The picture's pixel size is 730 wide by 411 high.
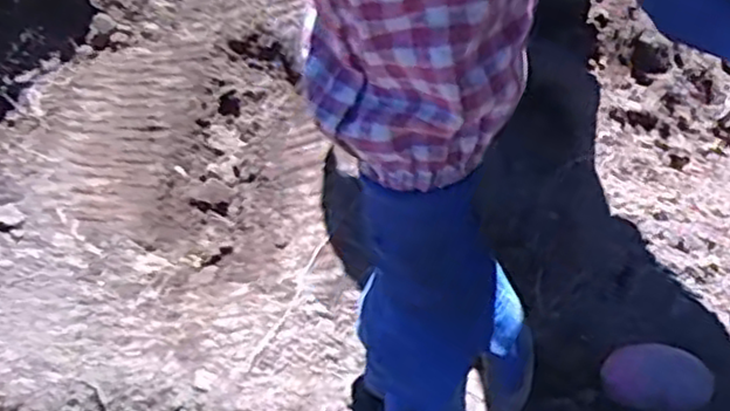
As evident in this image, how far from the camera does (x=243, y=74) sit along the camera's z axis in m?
0.770

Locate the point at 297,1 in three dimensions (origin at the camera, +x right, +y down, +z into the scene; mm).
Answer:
(-66, -209, 798)

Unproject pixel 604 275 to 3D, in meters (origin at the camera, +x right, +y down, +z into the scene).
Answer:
(0.185, 0.053, 0.592)

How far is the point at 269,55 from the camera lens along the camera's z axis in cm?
78.0

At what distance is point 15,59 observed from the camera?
2.555ft

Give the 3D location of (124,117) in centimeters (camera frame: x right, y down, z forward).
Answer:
(-20.7, -7.8, 70.2)

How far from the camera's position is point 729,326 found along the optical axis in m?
0.561

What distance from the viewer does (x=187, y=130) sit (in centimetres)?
71.5

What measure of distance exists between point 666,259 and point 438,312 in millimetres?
282

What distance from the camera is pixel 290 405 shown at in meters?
0.488

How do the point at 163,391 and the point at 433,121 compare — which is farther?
the point at 163,391

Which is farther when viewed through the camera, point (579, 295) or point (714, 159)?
point (714, 159)

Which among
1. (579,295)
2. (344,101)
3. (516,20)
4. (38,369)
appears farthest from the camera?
(579,295)

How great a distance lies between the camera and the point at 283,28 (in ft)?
2.582

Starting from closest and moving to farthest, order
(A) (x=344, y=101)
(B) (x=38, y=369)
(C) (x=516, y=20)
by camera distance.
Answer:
(C) (x=516, y=20) → (A) (x=344, y=101) → (B) (x=38, y=369)

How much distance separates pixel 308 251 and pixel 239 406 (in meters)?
0.142

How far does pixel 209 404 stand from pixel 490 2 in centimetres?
31.3

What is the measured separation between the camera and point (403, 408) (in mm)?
435

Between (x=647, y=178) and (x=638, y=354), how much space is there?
26.2cm

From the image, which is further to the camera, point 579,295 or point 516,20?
point 579,295

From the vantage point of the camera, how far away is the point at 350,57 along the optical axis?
0.333m

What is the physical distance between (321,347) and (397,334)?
11.8 cm

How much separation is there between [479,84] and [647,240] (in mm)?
352
